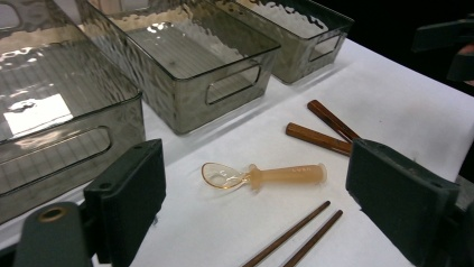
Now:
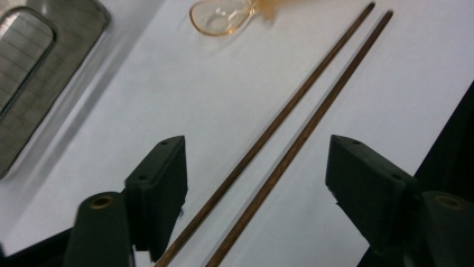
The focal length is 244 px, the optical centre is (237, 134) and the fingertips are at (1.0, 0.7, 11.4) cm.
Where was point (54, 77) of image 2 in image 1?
[81, 174]
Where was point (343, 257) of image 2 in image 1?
out of view
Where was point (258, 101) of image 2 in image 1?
[231, 247]
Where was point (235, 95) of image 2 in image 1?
[214, 236]
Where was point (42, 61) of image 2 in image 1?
[83, 161]
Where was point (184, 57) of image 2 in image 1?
[185, 194]
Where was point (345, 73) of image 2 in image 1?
[305, 246]
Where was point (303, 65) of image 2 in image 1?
[273, 229]
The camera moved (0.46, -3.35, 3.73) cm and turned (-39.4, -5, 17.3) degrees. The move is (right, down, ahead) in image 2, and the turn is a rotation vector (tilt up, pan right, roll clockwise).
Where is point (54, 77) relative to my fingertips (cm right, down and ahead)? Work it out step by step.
Same point in image 1: (81, 174)
Lens distortion: small
With the camera's turn undone = (81, 174) rotated by (39.4, 5, -17.3) degrees = (93, 45)
Disparity in x = 93 - 54 = 39 px
Pixels from centre = 93 - 237 = -144 px
Depth = (focal length * move right - pixels from centre * move ahead) / disparity = (244 * 0.46 - (-144) * 3.73) / 39 = (112.24 - (-537.12)) / 39 = 649.36 / 39 = 16.7 cm
Right of the camera ≈ -12.7 cm
Down from the camera ≈ -3.9 cm
Offset = (right, down, depth) - fingertips = (-12.7, -3.9, 16.7) - (1.0, 0.7, 11.4) = (-13.7, -4.6, 5.3) cm
Between the fingers? no
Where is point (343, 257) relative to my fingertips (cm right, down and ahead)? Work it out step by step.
Same point in image 1: out of view, so can't triangulate
Depth ≈ 16.6 cm
Right of the camera = (x - centre x) * depth / focal length = (343 - 237) * 16.6 / 244 = 7.2 cm
Down from the camera = (y - centre y) * depth / focal length = (257 - 134) * 16.6 / 244 = 8.4 cm
Offset = (right, down, depth) - fingertips = (7.2, 8.4, 16.6) - (1.0, 0.7, 11.4) = (6.2, 7.7, 5.2) cm
Between the fingers? no
